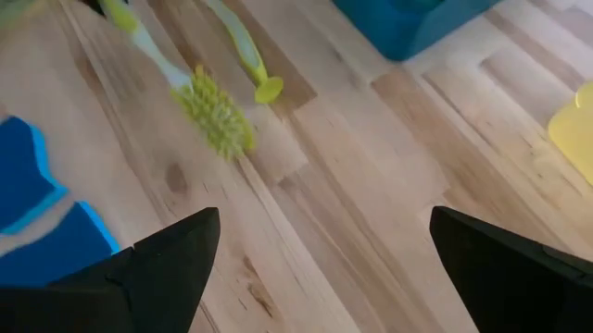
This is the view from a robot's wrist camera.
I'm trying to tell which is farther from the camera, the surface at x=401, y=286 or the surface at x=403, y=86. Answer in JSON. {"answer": "surface at x=403, y=86"}
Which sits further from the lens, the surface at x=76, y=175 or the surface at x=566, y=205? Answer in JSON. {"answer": "surface at x=76, y=175"}
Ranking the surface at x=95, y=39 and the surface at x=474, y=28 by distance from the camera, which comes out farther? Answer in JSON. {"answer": "surface at x=95, y=39"}
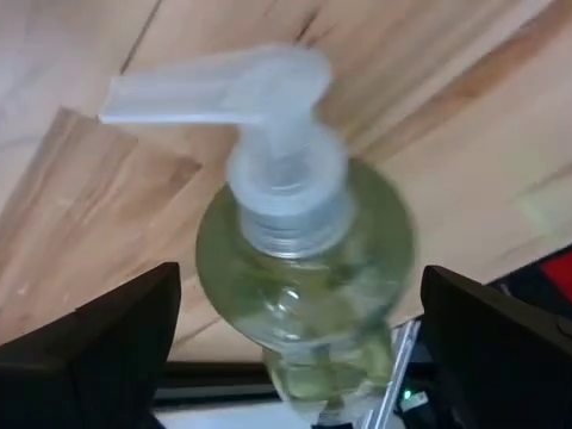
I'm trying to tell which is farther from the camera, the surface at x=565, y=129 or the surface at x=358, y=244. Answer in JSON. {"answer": "surface at x=565, y=129"}
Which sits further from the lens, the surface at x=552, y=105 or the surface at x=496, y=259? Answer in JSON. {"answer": "surface at x=496, y=259"}
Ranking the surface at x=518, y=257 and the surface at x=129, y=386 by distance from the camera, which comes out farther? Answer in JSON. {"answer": "surface at x=518, y=257"}
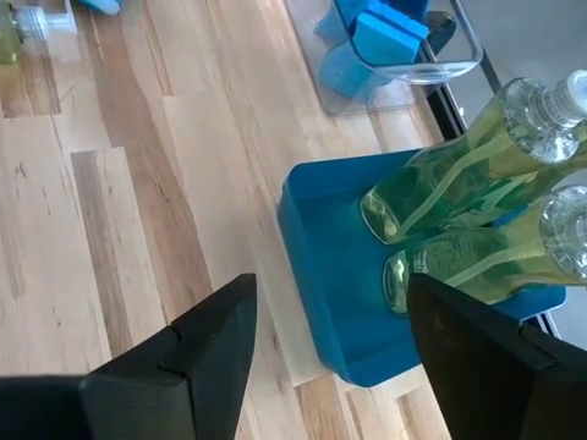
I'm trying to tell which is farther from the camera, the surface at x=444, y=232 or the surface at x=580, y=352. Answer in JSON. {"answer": "surface at x=444, y=232"}
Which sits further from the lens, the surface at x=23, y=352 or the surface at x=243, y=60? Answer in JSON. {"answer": "surface at x=243, y=60"}
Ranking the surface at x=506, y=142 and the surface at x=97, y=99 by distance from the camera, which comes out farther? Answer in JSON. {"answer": "surface at x=97, y=99"}
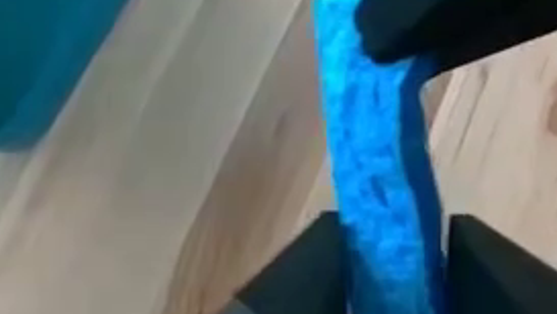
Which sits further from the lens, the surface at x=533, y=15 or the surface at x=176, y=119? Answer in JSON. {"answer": "surface at x=176, y=119"}
